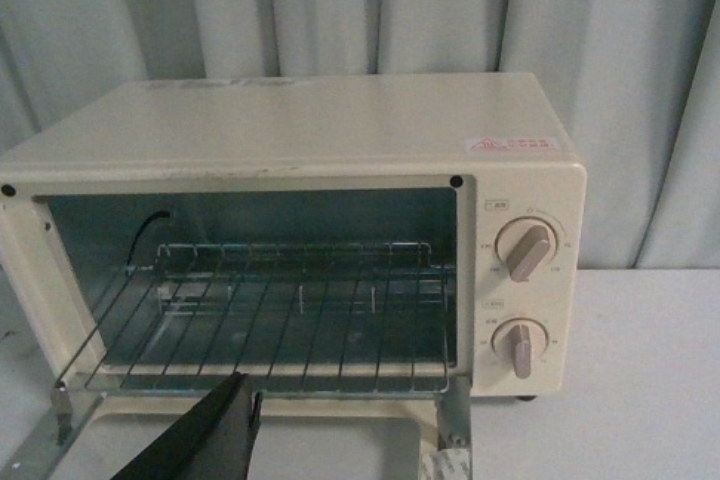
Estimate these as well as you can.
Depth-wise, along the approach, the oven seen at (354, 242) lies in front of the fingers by 39 cm.
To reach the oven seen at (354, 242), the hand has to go left.
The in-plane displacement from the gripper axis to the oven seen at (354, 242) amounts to 7 cm left and 20 cm down.
